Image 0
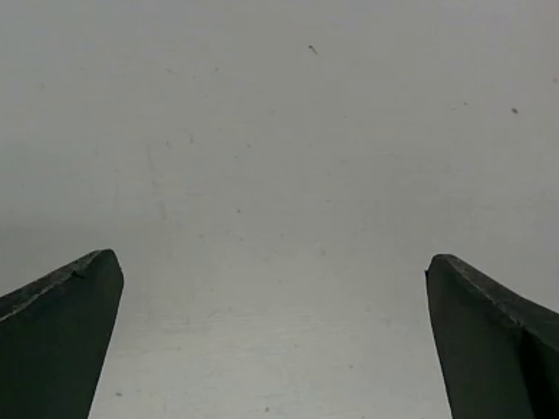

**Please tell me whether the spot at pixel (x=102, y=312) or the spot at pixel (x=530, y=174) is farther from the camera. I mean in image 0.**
The spot at pixel (x=530, y=174).

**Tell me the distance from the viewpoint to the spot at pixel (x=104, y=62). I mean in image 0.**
About 16.5in.

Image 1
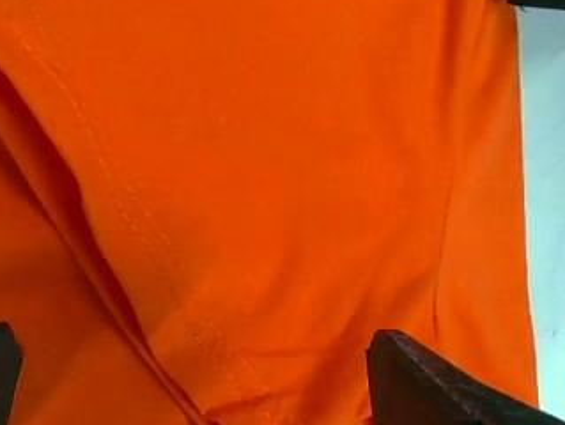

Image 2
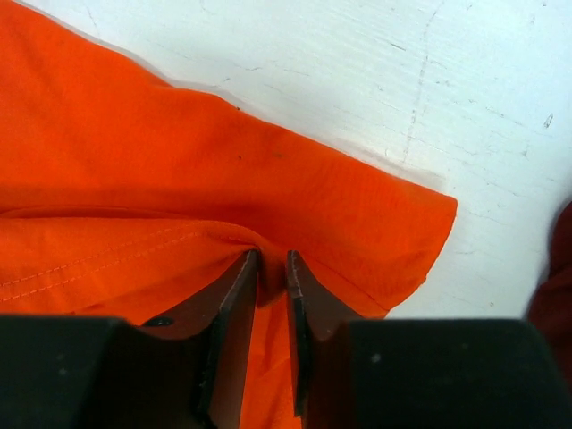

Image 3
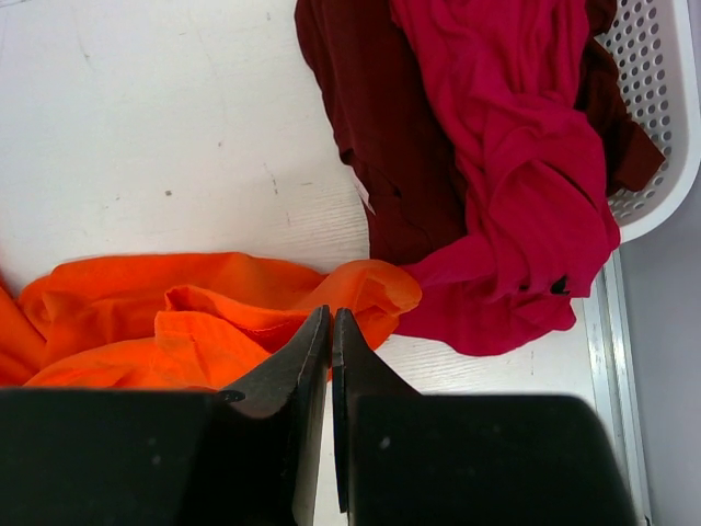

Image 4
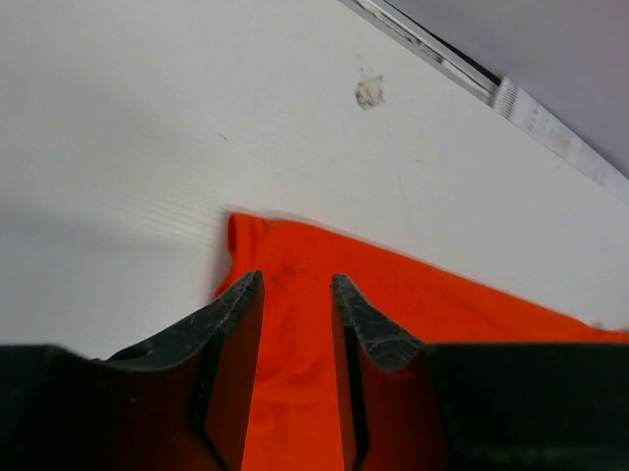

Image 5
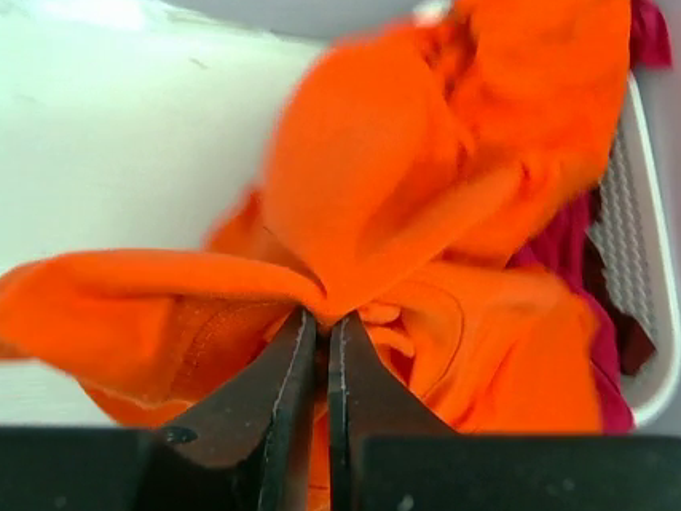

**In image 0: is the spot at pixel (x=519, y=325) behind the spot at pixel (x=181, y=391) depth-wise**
No.

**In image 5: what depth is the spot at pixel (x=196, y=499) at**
About 1.9in.

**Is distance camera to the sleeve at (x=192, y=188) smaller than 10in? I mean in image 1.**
Yes.

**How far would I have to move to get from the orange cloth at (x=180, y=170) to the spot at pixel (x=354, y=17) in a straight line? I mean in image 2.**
About 4.5in.

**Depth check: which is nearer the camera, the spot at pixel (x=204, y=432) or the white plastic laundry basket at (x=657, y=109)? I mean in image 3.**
The spot at pixel (x=204, y=432).

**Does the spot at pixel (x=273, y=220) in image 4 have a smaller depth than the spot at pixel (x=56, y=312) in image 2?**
No.

